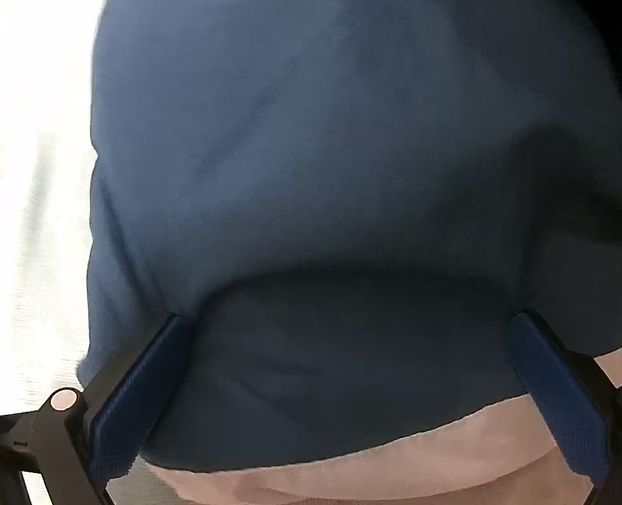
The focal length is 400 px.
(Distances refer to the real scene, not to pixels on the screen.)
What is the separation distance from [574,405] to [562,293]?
0.150 feet

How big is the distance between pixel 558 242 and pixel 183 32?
128 mm

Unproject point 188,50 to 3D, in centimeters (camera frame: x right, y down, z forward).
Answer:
(-3.7, -5.7, 9.9)

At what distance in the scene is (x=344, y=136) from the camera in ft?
0.30

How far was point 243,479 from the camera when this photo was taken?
0.10 metres

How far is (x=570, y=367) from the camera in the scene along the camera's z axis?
7.4cm

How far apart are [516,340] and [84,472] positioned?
0.346ft

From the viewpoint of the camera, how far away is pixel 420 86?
0.09 meters

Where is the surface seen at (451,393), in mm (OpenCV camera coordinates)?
(38, 40, 100)

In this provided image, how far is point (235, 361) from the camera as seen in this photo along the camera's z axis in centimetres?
10.1

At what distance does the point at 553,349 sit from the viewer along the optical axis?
0.08 meters

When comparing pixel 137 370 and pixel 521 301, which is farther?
pixel 521 301

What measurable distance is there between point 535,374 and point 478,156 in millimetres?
58

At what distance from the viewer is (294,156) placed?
0.303ft

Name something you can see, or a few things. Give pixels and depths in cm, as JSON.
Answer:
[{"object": "large dark blue garment", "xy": [353, 98], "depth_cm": 8.9}]

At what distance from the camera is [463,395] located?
100 mm
